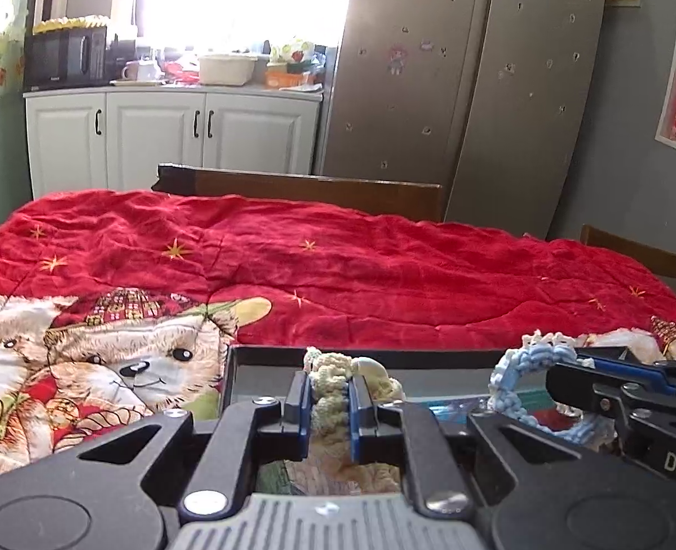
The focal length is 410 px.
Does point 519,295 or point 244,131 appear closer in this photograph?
point 519,295

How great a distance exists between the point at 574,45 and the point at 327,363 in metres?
1.531

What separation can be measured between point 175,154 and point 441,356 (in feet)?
5.238

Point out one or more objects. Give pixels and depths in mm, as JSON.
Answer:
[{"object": "black tray", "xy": [266, 353], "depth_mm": 232}, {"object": "red quilt", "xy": [333, 264], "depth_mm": 394}, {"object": "steel fridge", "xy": [472, 69], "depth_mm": 1163}]

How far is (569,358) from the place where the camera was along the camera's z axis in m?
0.165

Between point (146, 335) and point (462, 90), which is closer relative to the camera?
point (146, 335)

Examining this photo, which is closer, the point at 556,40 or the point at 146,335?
the point at 146,335

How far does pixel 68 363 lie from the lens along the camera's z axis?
23.7 cm

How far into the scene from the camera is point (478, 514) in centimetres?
5.7

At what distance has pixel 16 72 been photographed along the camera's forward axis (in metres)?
1.332

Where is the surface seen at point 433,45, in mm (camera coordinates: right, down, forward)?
(298, -711, 1118)

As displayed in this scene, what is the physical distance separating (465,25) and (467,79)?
0.180m

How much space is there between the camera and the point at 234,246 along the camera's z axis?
390 millimetres

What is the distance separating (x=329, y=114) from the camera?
1225mm

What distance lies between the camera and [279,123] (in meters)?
1.549

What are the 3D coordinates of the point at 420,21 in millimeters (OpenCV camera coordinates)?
(256, -775, 1078)

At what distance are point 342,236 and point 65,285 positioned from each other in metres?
0.287

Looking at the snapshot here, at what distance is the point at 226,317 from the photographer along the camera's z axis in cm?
31.0
